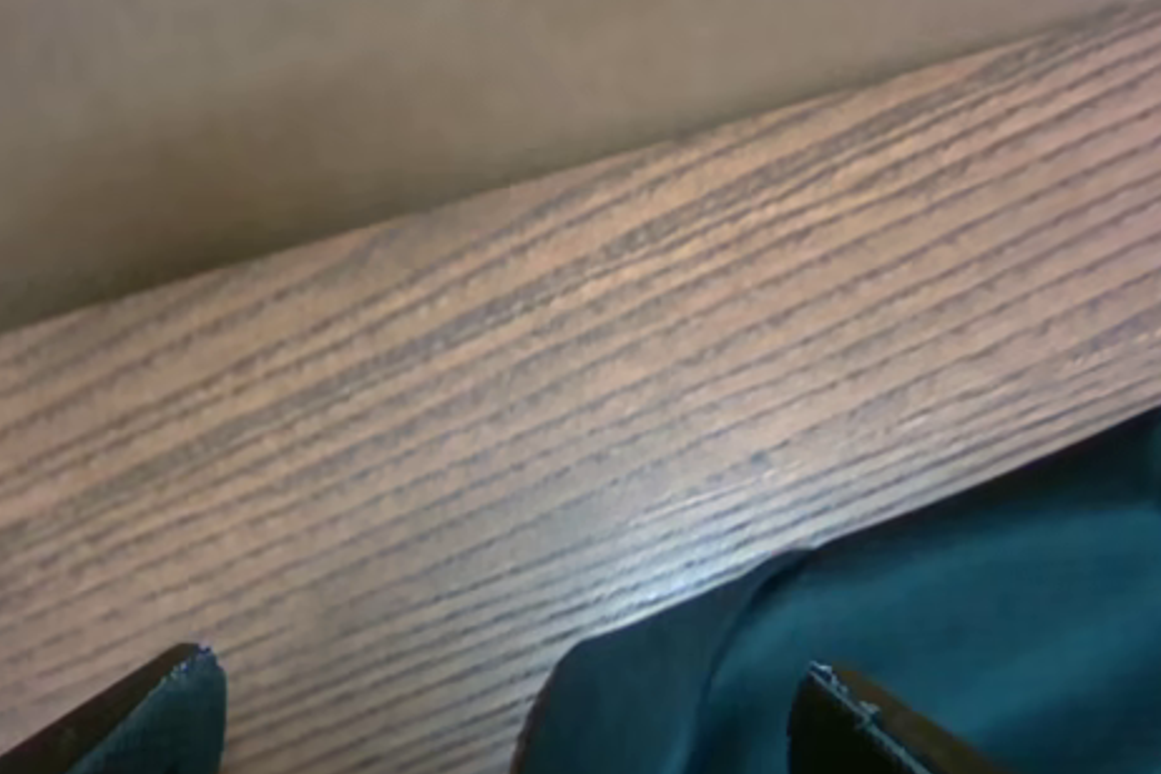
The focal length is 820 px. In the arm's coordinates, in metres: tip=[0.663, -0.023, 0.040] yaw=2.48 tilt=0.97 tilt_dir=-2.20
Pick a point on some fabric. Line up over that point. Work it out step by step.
Fabric: pixel (1076, 609)
Going straight down, the gripper lands at: (514, 736)
Error right in the image ≈ 0.087 m
Error up in the image ≈ 0.017 m
Image right, in the arm's axes = (cos(yaw), sin(yaw)) = (cos(2.48), sin(2.48)) = (-0.789, 0.614)
Image up, in the arm's axes = (-sin(yaw), cos(yaw)) = (-0.614, -0.789)
Move = error right × image right + error up × image up = 0.087 × (-0.789, 0.614) + 0.017 × (-0.614, -0.789) = (-0.079, 0.040) m
Goal = tip + move = (0.663, -0.023) + (-0.079, 0.040) = (0.584, 0.017) m
Length of the move = √((-0.079)² + 0.040²) = 0.089 m
Lined up already (within 0.02 m)? 0.089 ≥ 0.02, so no
